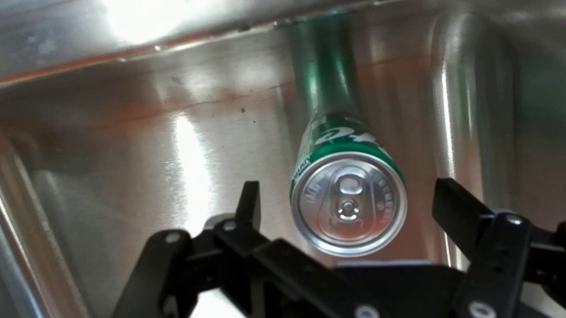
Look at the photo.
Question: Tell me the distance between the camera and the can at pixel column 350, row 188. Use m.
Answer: 0.160 m

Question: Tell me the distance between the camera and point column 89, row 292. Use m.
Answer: 0.293 m

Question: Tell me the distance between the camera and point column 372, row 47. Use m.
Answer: 0.221 m

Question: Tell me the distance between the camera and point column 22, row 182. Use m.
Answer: 0.259 m

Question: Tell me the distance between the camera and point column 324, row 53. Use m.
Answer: 0.225 m

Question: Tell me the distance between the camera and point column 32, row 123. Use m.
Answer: 0.250 m

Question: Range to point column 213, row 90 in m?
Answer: 0.237 m

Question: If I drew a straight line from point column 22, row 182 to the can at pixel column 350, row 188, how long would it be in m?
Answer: 0.261 m

